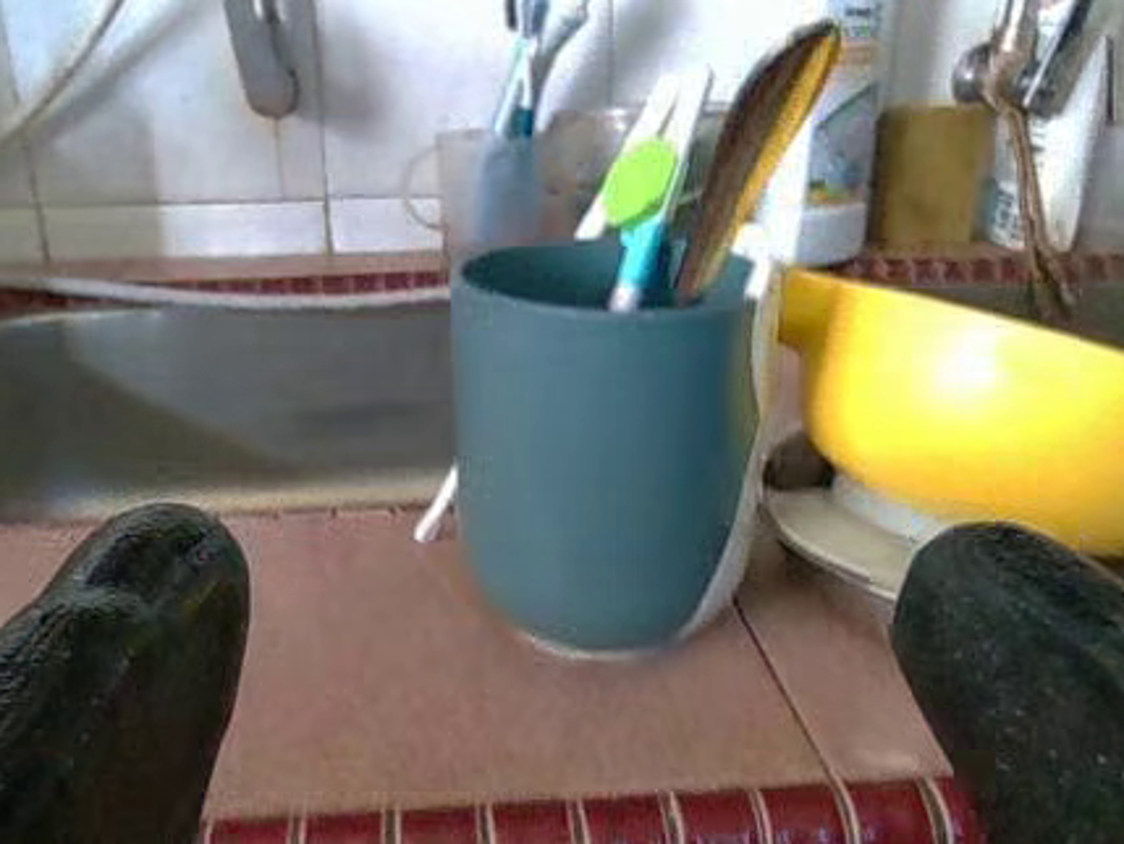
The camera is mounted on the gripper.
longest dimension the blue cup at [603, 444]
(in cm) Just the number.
11.6

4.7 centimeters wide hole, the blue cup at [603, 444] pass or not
Nope.

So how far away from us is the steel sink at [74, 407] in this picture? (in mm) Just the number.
665

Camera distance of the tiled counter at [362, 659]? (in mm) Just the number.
283

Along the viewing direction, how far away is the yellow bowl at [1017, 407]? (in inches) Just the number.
9.4

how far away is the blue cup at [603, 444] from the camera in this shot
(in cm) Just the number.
24.4

